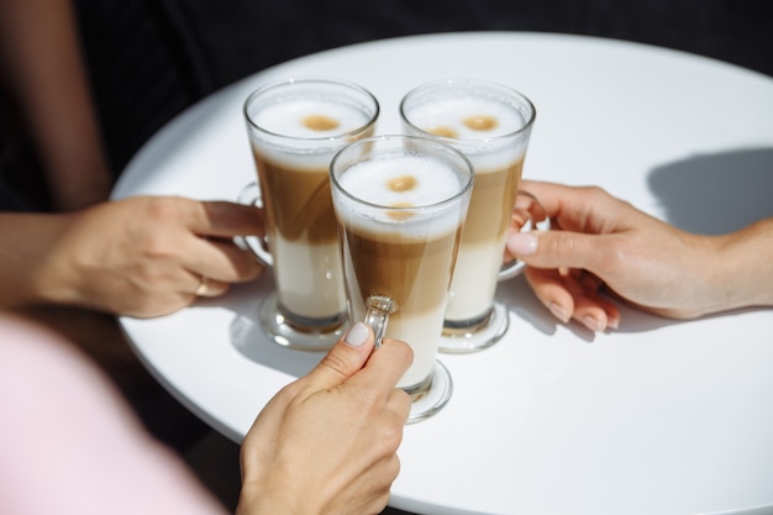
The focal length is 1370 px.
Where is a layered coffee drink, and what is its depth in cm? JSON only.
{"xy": [493, 188], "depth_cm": 73.6}
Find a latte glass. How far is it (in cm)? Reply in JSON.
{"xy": [403, 247], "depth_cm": 68.3}
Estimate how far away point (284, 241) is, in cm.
76.3
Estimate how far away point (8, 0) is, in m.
1.007
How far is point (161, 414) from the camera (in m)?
0.847
